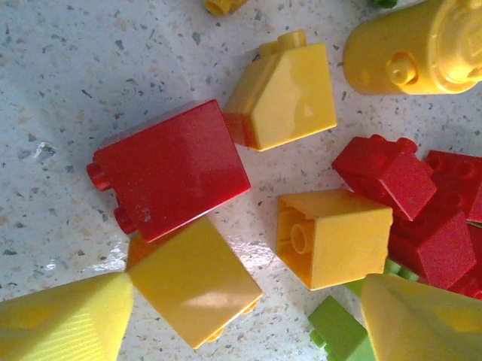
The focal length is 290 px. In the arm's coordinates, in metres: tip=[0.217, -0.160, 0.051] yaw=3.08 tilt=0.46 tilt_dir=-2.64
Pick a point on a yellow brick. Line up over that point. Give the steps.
Yellow brick: at (194, 280)
Spot straight below the gripper: (236, 274)
Gap right in the picture ≈ -0.014 m
Gap up in the picture ≈ 0.000 m
Picture right, in the arm's axes = (cos(yaw), sin(yaw)) = (cos(3.08), sin(3.08)) = (-0.998, 0.062)
Picture up, in the arm's axes = (-sin(yaw), cos(yaw)) = (-0.062, -0.998)
Move = gap right · picture right + gap up · picture up = -0.014 · (-0.998, 0.062) + 0.000 · (-0.062, -0.998) = (0.014, -0.001) m
Target = tip + move = (0.217, -0.160) + (0.014, -0.001) = (0.231, -0.161) m
Length of the move = √(0.014² + (-0.001)²) = 0.014 m
Lined up to begin with (within 0.02 m)? 0.014 < 0.02, so yes
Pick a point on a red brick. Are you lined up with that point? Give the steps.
Red brick: at (169, 169)
Spot straight below the gripper: (236, 274)
Gap right in the picture ≈ -0.019 m
Gap up in the picture ≈ 0.038 m
Picture right, in the arm's axes = (cos(yaw), sin(yaw)) = (cos(3.08), sin(3.08)) = (-0.998, 0.062)
Picture up, in the arm's axes = (-sin(yaw), cos(yaw)) = (-0.062, -0.998)
Move = gap right · picture right + gap up · picture up = -0.019 · (-0.998, 0.062) + 0.038 · (-0.062, -0.998) = (0.017, -0.039) m
Target = tip + move = (0.217, -0.160) + (0.017, -0.039) = (0.234, -0.199) m
Length of the move = √(0.017² + (-0.039)²) = 0.043 m
Lined up (within 0.02 m)? 0.043 ≥ 0.02, so no
